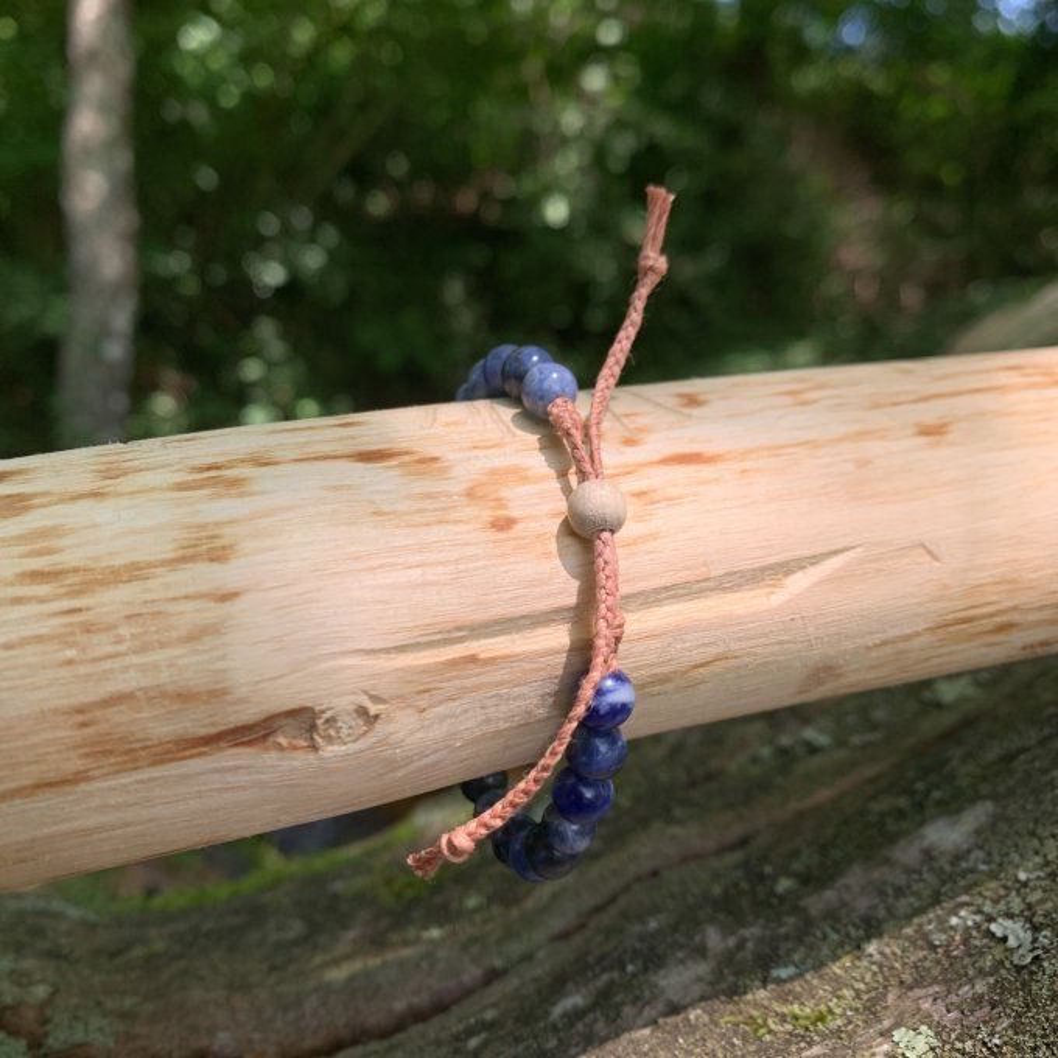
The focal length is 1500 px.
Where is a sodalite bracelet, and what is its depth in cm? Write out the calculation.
Location: (604, 677)
Opposite edges: (534, 878), (651, 187)
Span in the image = sqrt((651 - 534)**2 + (878 - 187)**2) = 701 px
Actual span ~ 9.4 cm
Depth = focal length * actual span / span in the image = 1500 * 9.4 / 701 = 20.1 cm
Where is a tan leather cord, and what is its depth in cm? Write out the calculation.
Location: (604, 556)
Opposite edges: (464, 859), (669, 196)
Span in the image = sqrt((669 - 464)**2 + (859 - 196)**2) = 694 px
Actual span ~ 8.9 cm
Depth = focal length * actual span / span in the image = 1500 * 8.9 / 694 = 19.2 cm
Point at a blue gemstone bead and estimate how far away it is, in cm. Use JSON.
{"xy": [581, 797], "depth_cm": 20.1}
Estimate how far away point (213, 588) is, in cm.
17.9
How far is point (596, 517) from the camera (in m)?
0.189
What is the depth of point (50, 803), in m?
0.175
